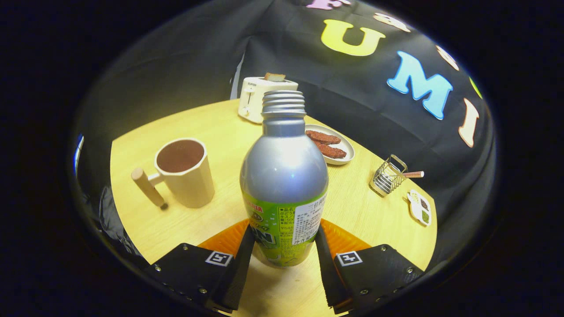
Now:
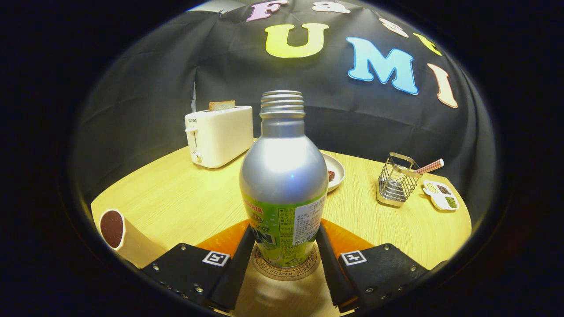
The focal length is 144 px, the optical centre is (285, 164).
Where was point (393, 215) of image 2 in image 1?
[376, 200]
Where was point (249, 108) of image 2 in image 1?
[295, 85]
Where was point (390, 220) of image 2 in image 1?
[372, 201]
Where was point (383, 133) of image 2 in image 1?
[397, 138]
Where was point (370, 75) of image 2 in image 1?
[406, 89]
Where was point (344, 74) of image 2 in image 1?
[383, 80]
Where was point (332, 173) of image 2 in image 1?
[344, 153]
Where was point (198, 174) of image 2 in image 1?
[242, 125]
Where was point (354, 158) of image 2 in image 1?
[364, 149]
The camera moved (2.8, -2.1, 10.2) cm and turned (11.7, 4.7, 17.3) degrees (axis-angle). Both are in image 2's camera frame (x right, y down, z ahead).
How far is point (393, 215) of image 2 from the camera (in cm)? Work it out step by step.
Same point in image 1: (376, 200)
Lens distortion: too large to triangulate
Depth by eye ≈ 21.0 cm
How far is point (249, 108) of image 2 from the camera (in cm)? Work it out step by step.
Same point in image 1: (295, 85)
Lens distortion: too large to triangulate
Depth by eye ≈ 43.0 cm
